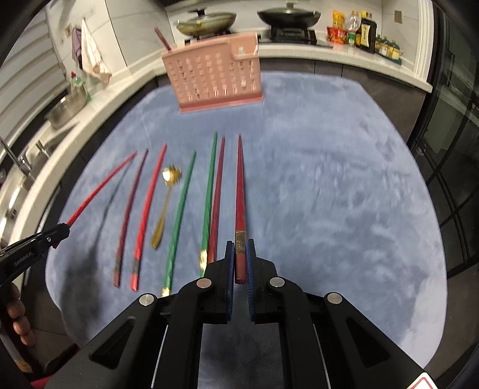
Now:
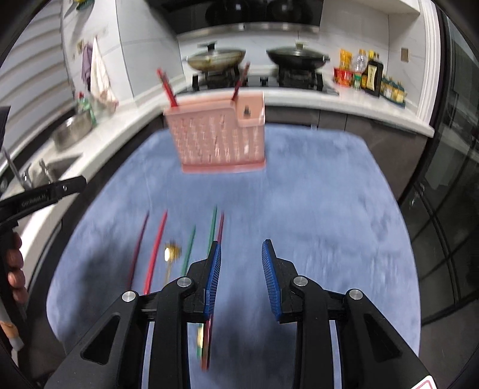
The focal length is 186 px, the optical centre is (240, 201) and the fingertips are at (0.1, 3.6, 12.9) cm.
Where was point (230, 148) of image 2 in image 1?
[227, 84]
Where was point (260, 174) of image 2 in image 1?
[259, 105]
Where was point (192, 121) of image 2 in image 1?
[188, 61]
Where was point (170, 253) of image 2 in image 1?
[170, 174]
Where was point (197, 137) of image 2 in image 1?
[194, 76]
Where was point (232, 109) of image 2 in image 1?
[227, 43]
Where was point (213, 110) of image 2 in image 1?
[209, 47]
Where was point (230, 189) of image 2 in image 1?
[230, 117]
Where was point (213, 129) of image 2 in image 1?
[209, 66]
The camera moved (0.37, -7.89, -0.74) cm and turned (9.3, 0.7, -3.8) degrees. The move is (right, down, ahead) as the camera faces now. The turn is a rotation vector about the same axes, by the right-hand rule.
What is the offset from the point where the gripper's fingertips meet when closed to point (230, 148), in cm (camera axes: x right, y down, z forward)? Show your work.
Match in image 1: (227, 84)
Lens distortion: too large to triangulate
Estimated depth ~ 34.8 cm
Right of the camera ~ -2.1 cm
Down from the camera ~ -10.1 cm
From the fingertips = (right, down, depth) - fingertips = (-2.1, -10.1, 34.8) - (0.1, 3.6, 12.9) = (-2.2, -13.7, 21.9) cm
Is that point where the fingertips would close? no
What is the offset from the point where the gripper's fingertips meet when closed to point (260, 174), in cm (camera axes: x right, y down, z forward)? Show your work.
Match in image 1: (259, 105)
Lens distortion: too large to triangulate
Estimated depth ~ 36.9 cm
Right of the camera = (x - centre x) * depth / focal length = (260 - 240) * 36.9 / 186 = 4.0 cm
Down from the camera = (y - centre y) * depth / focal length = (174 - 201) * 36.9 / 186 = -5.4 cm
From the fingertips = (right, down, depth) - fingertips = (4.0, -5.4, 36.9) - (0.1, 3.6, 12.9) = (3.9, -9.0, 24.0) cm
Is that point where the fingertips would close? no
